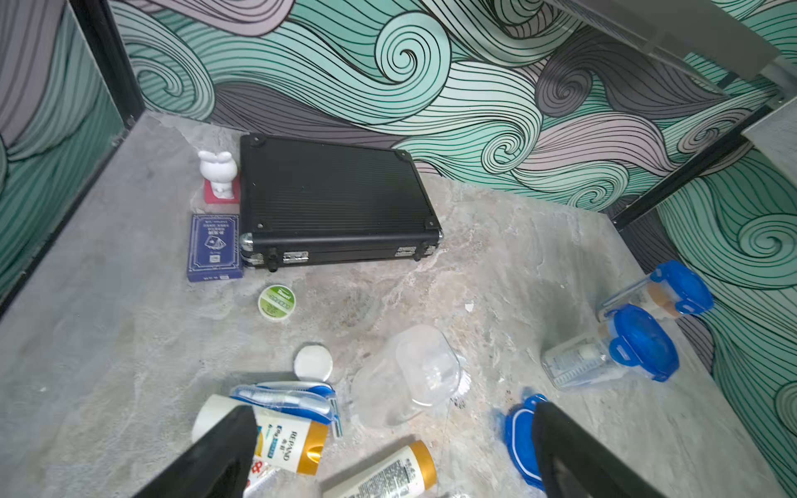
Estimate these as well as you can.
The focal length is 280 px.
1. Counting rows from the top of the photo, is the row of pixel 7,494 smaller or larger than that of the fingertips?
Larger.
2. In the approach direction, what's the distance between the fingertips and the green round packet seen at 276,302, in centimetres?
23.7 centimetres.
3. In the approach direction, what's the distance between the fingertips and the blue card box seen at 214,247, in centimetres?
26.7 centimetres.
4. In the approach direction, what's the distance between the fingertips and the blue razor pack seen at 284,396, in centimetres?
13.1 centimetres.
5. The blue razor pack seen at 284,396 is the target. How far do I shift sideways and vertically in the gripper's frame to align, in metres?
Left 0.110 metres, down 0.162 metres.
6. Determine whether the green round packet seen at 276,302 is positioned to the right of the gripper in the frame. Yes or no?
No.
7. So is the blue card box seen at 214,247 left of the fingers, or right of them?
Left.
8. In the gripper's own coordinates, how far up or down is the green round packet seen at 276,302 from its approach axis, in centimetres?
Down 13.0 centimetres.
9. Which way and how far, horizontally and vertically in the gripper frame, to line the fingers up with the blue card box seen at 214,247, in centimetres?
Left 23.3 centimetres, down 6.9 centimetres.
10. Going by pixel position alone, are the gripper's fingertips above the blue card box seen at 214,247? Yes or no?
No.
